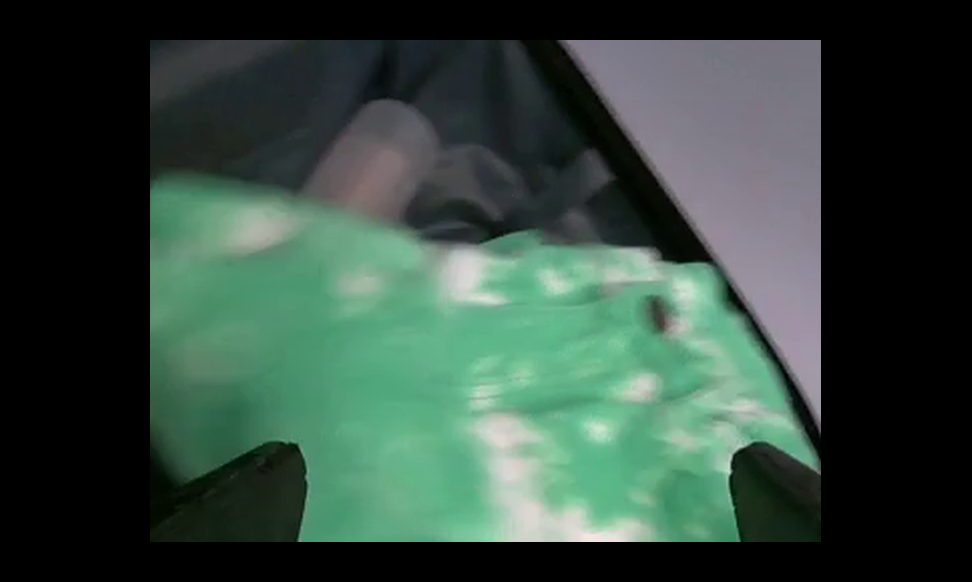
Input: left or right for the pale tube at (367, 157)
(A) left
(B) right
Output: (A)
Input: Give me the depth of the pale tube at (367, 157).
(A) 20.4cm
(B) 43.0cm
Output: (B)
